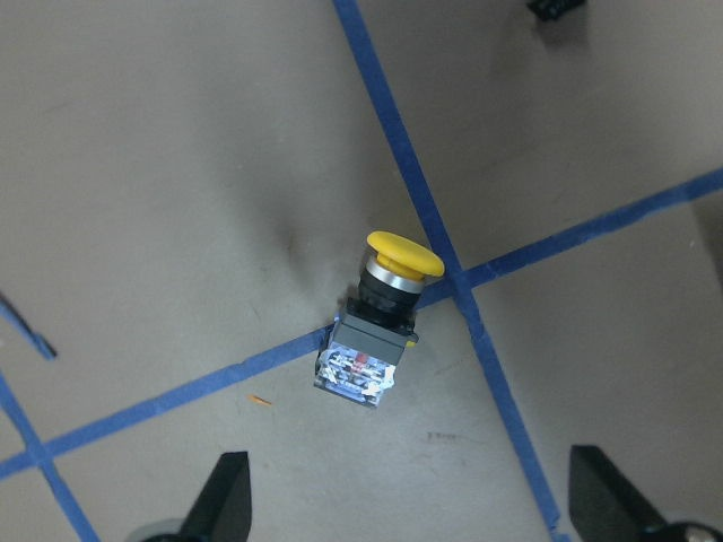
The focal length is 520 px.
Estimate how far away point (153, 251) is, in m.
0.26
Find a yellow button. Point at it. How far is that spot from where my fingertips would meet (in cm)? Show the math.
Where the fingertips would meet: pixel (405, 460), depth ≈ 16.0 cm
Yellow button: pixel (402, 256), depth ≈ 23.0 cm
Forward = object depth − fingertip depth = 23.0 − 16.0 = 7.0 cm
Right of the fingertips ≈ 0.4 cm
Down from the fingertips ≈ -6.5 cm
Straight-line distance = √(forward² + right² + down²) = √(7.0² + 0.4² + (-6.5)²) = 9.6 cm
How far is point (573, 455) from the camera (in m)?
0.14
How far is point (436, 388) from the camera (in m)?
0.28
